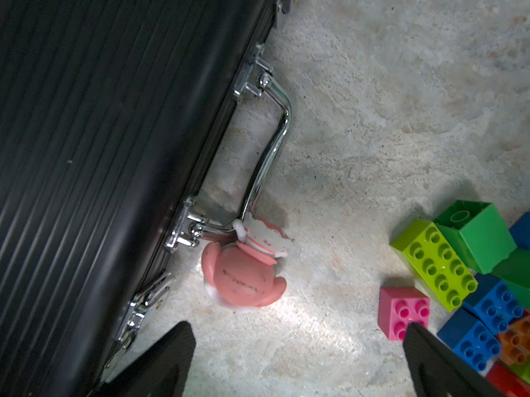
Estimate the camera's range to the pink-and-white toy figurine. Use centimeters. Roughly is fine. Don't use digits.
fourteen centimetres
Hey, is the hand aimed at the pink brick to within about 5 centimetres?
no
The pink-and-white toy figurine — left of the gripper or not?
yes
Figure out whether the black ribbed case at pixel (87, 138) lies left or right of the hand.
left
From the hand camera, give the black ribbed case's vertical offset from the gripper centerline. Use centimeters. Roughly is fine. Don't use digits.
seven centimetres up
